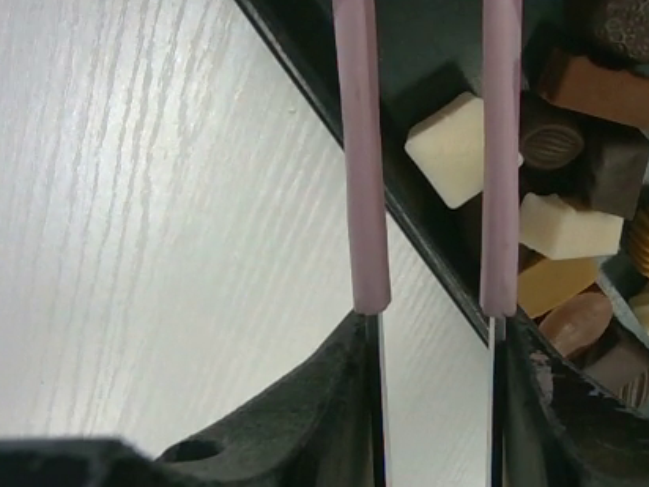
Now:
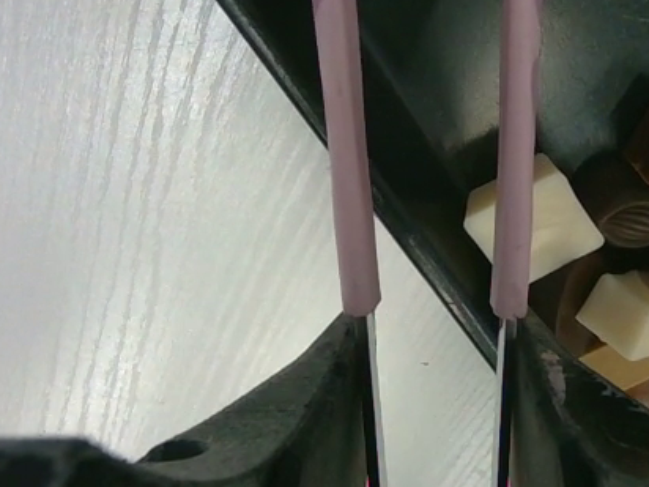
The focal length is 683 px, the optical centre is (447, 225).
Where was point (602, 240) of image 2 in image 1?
[522, 161]
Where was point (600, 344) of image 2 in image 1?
[531, 254]
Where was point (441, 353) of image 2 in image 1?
[398, 288]
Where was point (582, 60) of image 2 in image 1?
hidden
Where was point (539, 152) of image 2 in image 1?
[465, 92]
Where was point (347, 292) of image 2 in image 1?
moved
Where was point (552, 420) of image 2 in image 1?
on the gripper
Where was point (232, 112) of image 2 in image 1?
[209, 63]
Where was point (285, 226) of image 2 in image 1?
[256, 166]
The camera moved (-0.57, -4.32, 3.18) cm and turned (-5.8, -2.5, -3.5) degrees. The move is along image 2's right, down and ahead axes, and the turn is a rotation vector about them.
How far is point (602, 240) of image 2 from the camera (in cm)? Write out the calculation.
In image 1: (522, 161)
Lens distortion: small
Without the rotation = (522, 161) rotated by (5.8, 2.5, 3.5) degrees = (560, 96)
Shift in y = 96 − 240 = -144 px
Pixels from centre = 96 − 225 = -129 px
Depth = (focal length × move down − pixels from centre × move ahead) / shift = (683 × (-4.32) − (-129) × 3.18) / (-144) = (-2950.56 − (-410.22)) / (-144) = -2540.34 / (-144) = 17.6 cm
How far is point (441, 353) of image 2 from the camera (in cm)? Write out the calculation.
In image 1: (398, 288)
Lens distortion: small
Without the rotation = (398, 288) rotated by (5.8, 2.5, 3.5) degrees = (426, 216)
Shift in y = 216 − 353 = -137 px
Pixels from centre = 216 − 225 = -9 px
Depth = (focal length × move down − pixels from centre × move ahead) / shift = (683 × (-4.32) − (-9) × 3.18) / (-137) = (-2950.56 − (-28.62)) / (-137) = -2921.94 / (-137) = 21.3 cm
